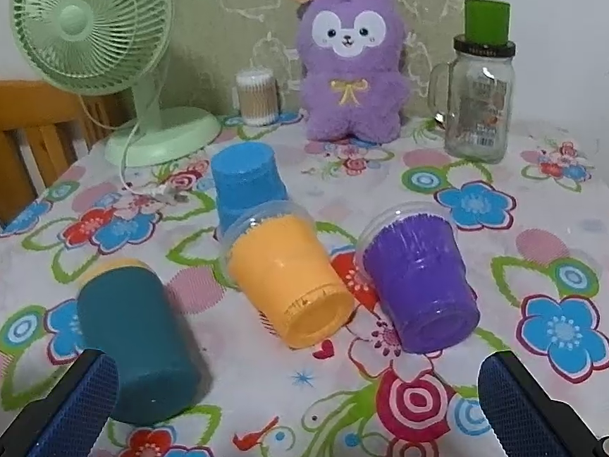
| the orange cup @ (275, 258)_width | 6 cm. |
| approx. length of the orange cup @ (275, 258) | 10 cm. |
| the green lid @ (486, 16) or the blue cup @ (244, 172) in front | The blue cup. |
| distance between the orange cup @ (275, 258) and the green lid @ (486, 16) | 34 cm. |
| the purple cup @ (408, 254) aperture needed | 6 cm. |
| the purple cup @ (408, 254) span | 10 cm. |
